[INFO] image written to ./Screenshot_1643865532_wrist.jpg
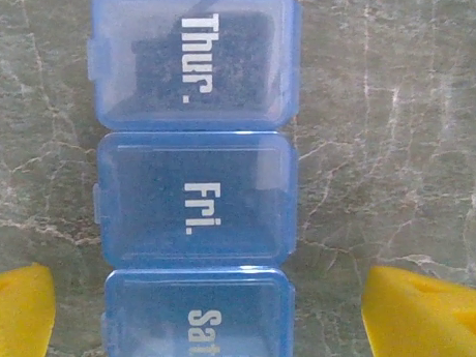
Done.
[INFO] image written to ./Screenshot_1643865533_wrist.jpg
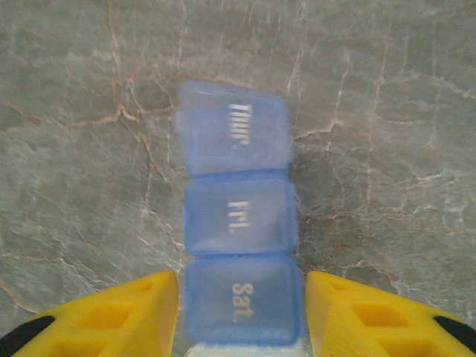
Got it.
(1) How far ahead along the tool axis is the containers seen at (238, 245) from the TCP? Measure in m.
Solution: 0.012 m
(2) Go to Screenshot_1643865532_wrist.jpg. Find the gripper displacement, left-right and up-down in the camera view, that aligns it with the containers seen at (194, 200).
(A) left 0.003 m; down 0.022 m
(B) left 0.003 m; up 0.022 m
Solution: (B) left 0.003 m; up 0.022 m
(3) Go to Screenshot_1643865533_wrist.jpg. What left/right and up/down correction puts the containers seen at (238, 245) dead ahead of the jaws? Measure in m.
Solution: left 0.001 m; up 0.007 m
